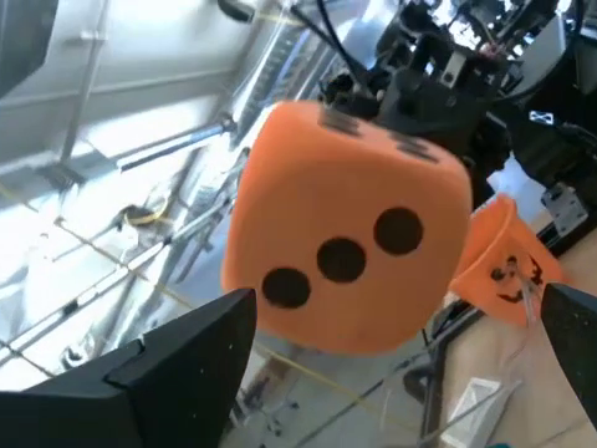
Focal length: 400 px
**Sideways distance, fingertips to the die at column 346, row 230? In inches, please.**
Left by 0.6 in.

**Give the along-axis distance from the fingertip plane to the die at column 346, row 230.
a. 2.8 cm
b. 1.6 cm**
a. 2.8 cm

